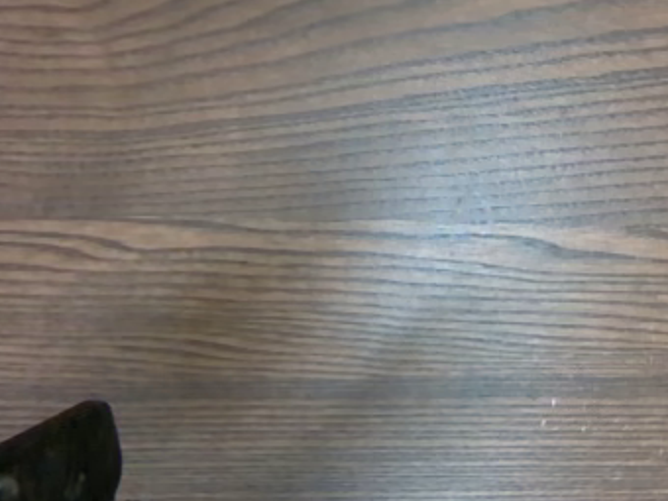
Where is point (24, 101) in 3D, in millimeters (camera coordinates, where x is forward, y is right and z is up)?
(310, -137, 68)

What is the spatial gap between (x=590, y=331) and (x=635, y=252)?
0.05 m

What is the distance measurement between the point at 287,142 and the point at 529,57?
12.6 cm

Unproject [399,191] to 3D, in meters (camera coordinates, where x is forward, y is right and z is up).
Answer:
(0.303, 0.032, 0.028)

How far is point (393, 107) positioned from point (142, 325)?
5.98 inches

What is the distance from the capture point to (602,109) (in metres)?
0.30

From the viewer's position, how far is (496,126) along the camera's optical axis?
30.3cm

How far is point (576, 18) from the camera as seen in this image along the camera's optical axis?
303 millimetres

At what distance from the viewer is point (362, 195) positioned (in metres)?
0.30

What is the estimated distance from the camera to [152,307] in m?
0.30

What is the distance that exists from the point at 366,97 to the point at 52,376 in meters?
0.19

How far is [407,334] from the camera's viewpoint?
11.82 inches

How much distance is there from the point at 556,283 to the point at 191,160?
0.18m

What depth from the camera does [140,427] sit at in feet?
0.99

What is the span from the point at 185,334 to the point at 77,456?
0.21m

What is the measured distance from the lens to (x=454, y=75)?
304 millimetres

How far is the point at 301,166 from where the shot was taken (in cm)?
30.5

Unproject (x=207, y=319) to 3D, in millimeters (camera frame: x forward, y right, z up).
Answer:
(303, -55, -31)
